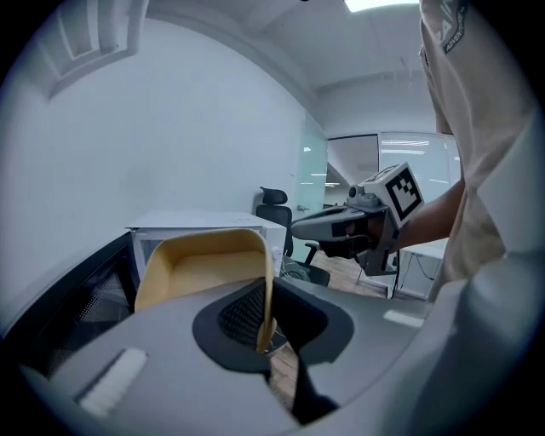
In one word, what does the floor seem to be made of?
Wood
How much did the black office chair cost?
Can't tell from the photo.
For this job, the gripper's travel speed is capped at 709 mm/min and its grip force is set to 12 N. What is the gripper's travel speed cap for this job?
The travel speed is capped at 709 mm/min.
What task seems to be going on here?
A yellowish container seems to be being held or moved with a hand-held gripper.
Guess how far the tan food container at <204, 264> is from the lens.
It's roughly 152 millimeters from the lens.
How far into the scene is the surface at <181, 168>, counting from the camera?
718 millimeters.
how far the surface at <181, 168> from the surface at <177, 205>
Somewhere around 250 millimeters.
